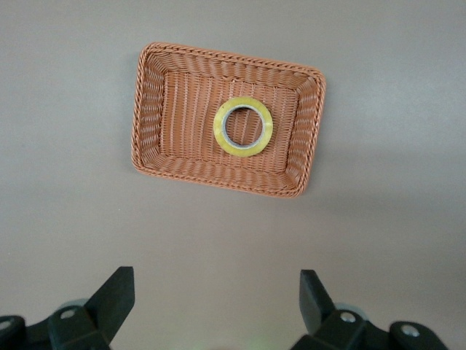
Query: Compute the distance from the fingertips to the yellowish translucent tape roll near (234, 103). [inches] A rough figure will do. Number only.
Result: 16
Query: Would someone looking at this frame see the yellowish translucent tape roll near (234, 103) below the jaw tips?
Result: no
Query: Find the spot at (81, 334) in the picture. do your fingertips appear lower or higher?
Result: higher
